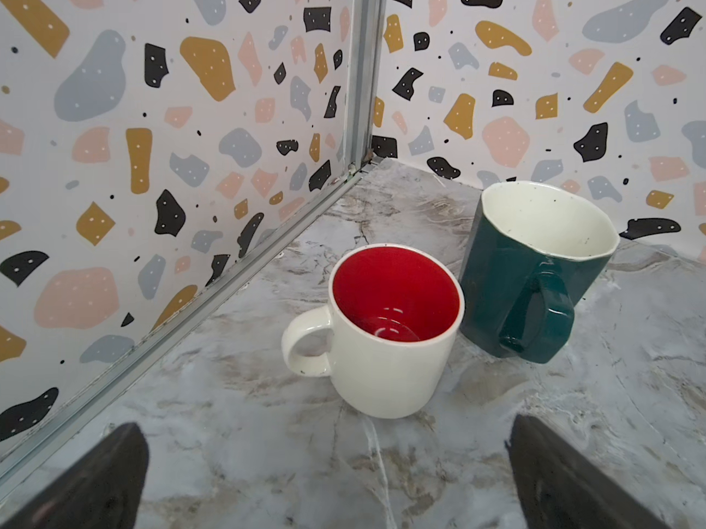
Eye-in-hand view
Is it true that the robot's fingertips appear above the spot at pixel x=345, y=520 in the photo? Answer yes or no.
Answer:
Yes.
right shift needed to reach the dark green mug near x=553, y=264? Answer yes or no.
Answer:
Yes.
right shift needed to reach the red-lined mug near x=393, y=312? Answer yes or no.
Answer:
Yes.
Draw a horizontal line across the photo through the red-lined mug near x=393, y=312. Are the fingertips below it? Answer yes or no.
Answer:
Yes.
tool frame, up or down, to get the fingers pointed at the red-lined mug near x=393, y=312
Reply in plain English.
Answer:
In the tool frame, pointing straight at the red-lined mug near x=393, y=312 requires the gripper to move down.
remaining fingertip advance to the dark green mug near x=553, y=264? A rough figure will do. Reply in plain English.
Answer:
The gripper's remaining advance to be level with the dark green mug near x=553, y=264 is 12 centimeters.
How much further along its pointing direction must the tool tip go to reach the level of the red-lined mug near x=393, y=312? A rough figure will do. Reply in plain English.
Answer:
The along-axis distance from the fingertips to the red-lined mug near x=393, y=312 works out to 17 centimeters.
